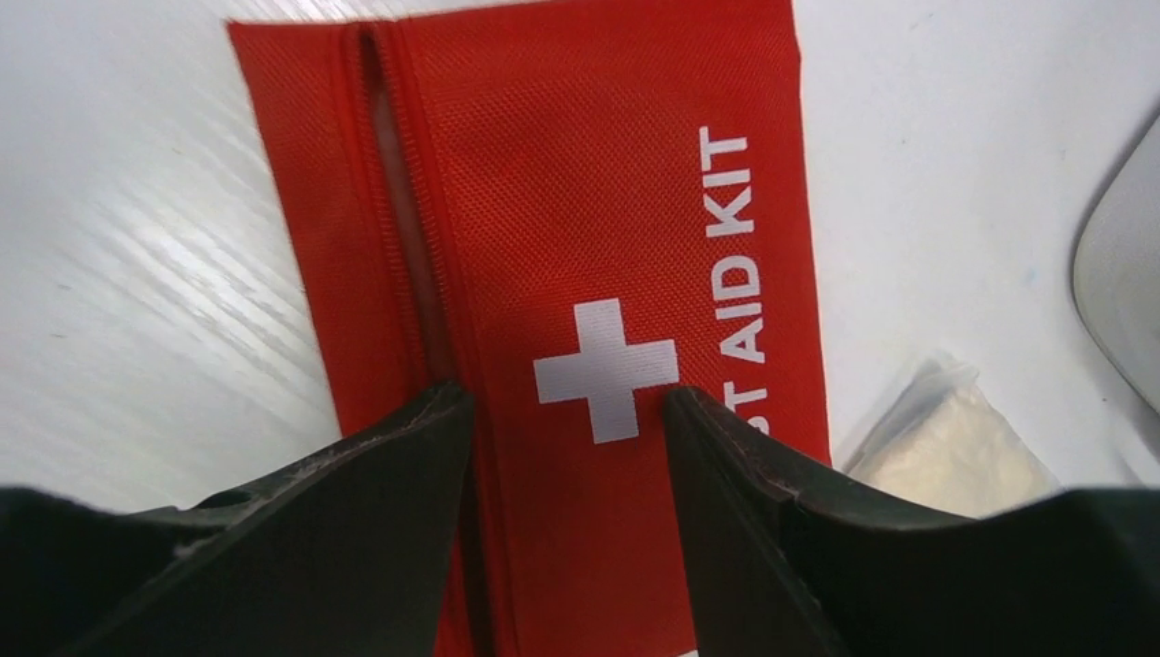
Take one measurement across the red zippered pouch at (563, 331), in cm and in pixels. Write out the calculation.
Physical span ≈ 12.7 cm
Edge pixels: (322, 350), (815, 312)
Span in the image = √((815 − 322)² + (350 − 312)²) = 494 px
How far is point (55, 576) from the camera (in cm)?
3.6
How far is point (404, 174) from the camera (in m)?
0.131
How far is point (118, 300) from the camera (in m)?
0.134
